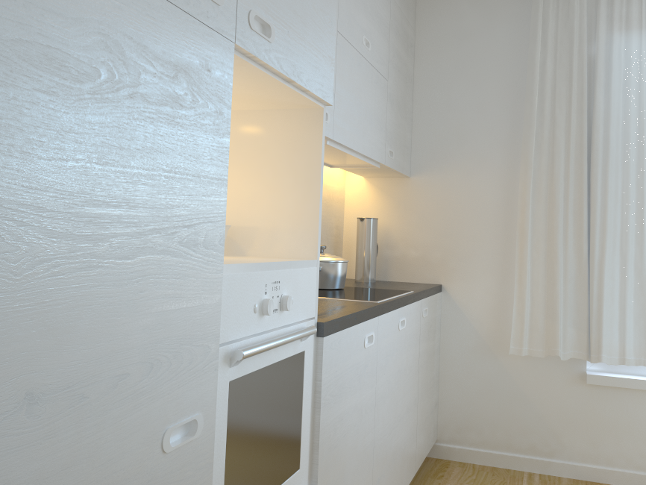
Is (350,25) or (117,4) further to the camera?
(350,25)

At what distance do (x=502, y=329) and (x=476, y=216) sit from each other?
629 mm

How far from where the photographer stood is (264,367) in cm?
151

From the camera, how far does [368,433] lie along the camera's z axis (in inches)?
91.2

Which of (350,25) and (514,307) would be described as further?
(514,307)

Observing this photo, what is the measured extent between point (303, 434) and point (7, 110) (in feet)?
4.12

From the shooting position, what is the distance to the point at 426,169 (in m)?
3.75

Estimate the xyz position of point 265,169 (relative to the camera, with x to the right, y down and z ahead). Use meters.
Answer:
(-0.16, -0.21, 1.87)

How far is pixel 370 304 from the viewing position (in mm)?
2410

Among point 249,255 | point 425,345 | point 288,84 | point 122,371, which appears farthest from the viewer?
point 425,345

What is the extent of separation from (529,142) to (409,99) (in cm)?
70

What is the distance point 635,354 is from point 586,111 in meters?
1.25

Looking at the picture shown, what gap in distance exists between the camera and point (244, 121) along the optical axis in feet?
6.21

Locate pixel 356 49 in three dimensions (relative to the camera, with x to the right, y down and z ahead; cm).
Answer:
(14, -80, 270)

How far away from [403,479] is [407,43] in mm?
2228

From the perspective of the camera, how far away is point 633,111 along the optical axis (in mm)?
3314

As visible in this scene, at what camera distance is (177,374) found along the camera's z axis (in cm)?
113

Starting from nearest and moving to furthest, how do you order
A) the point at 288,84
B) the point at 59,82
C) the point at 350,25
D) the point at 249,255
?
the point at 59,82, the point at 288,84, the point at 249,255, the point at 350,25

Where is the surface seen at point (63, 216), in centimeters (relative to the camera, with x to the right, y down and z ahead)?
(-33, -3, 84)

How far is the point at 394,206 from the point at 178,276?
2788 mm

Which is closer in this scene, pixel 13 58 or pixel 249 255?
pixel 13 58

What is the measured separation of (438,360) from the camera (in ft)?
12.2

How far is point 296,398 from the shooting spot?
1.71 metres
